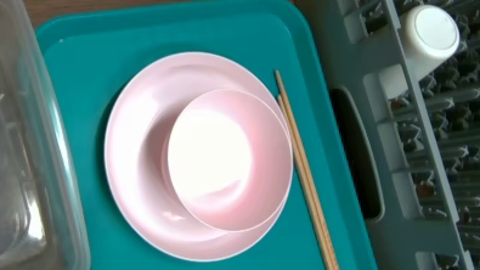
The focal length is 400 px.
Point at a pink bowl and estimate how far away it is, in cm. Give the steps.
Location: (230, 153)
Edge pixels: (229, 90), (229, 230)
Span in pixels = 230 − 90 = 140 px
Actual span ≈ 12.2 cm
Distance from the camera = focal length × actual span ÷ span in pixels = 400 × 12.2 ÷ 140 = 34.9 cm
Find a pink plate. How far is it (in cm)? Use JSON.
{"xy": [188, 73], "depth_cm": 36.4}
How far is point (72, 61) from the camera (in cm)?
33.6
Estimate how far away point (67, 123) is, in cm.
32.7
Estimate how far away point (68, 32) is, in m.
0.335
